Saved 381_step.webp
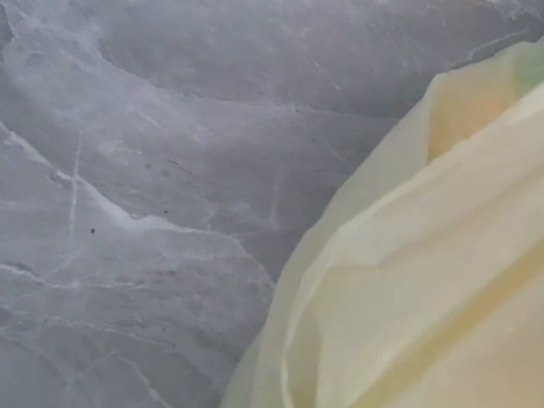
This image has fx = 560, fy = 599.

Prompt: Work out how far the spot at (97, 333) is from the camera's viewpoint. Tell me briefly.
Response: Maybe 18.9 centimeters.

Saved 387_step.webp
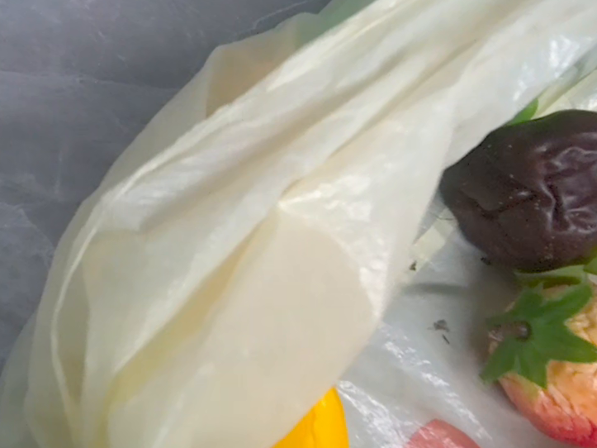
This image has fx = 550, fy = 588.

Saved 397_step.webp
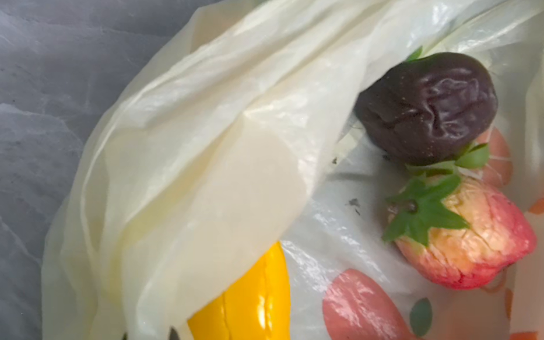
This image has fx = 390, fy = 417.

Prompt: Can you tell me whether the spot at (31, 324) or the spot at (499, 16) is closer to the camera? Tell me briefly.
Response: The spot at (31, 324) is closer.

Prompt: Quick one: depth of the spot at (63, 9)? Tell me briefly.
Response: Maybe 19.6 centimeters.

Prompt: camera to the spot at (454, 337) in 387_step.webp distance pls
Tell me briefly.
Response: Approximately 23.3 centimeters.

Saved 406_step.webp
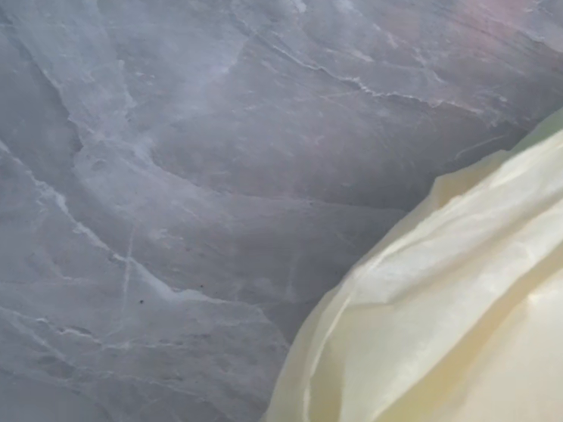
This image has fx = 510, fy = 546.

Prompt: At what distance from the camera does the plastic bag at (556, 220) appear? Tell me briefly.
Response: The depth is 9.9 centimeters.

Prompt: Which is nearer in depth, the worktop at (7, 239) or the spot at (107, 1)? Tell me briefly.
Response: Should be the worktop at (7, 239).

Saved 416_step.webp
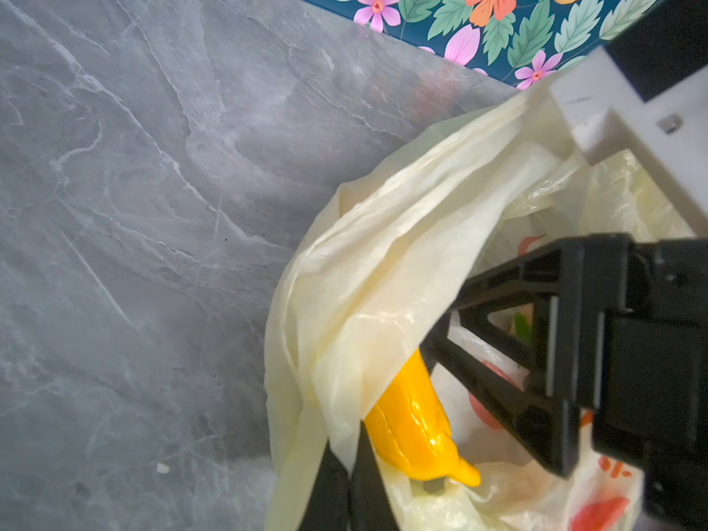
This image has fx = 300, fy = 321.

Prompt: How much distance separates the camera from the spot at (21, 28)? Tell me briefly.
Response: About 20.1 centimeters.

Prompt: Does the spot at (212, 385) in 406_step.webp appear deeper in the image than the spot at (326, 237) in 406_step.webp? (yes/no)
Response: No.

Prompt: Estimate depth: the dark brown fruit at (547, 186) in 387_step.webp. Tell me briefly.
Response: 22.7 centimeters from the camera.

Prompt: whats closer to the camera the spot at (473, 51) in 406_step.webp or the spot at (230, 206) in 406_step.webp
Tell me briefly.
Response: The spot at (230, 206) in 406_step.webp is closer to the camera.

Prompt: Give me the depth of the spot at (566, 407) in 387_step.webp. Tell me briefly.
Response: It's about 22.0 centimeters away.

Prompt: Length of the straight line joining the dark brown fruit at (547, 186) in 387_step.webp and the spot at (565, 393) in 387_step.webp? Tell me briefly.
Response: Straight line: 6.8 centimeters.

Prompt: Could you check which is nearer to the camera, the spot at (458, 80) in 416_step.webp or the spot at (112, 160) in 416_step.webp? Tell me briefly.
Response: The nearer one is the spot at (112, 160) in 416_step.webp.

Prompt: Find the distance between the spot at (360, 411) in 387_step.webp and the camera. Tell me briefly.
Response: Close to 20.4 centimeters.

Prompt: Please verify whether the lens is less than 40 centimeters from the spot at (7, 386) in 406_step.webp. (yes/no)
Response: Yes.

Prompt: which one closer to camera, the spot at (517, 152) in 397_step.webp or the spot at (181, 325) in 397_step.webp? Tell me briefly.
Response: The spot at (181, 325) in 397_step.webp is closest.

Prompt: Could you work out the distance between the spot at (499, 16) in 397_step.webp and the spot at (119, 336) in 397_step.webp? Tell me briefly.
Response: Straight line: 29.4 centimeters.

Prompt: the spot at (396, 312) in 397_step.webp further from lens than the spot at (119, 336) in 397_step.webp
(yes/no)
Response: Yes.

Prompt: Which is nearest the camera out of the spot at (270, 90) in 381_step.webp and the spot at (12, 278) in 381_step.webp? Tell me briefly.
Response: Closer: the spot at (12, 278) in 381_step.webp

